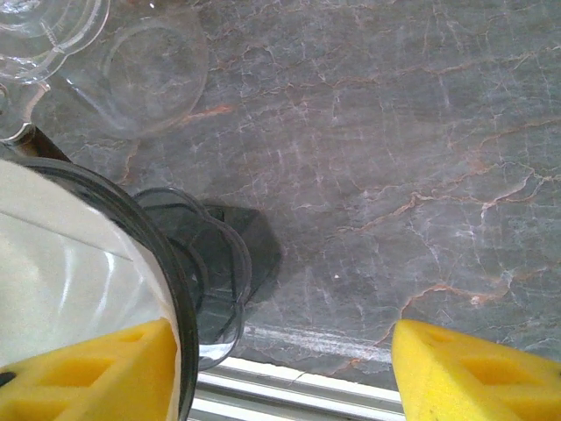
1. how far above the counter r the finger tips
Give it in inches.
6.4
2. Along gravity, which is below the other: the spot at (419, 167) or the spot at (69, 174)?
spot at (419, 167)
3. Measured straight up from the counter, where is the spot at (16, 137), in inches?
3.6
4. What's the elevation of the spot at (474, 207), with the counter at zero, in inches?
0.0
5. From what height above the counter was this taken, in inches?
10.1
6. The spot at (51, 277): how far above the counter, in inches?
5.8
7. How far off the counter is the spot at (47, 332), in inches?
5.7
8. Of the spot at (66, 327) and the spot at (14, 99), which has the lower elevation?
spot at (14, 99)
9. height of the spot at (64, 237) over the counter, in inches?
5.8
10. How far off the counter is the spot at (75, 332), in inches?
5.4
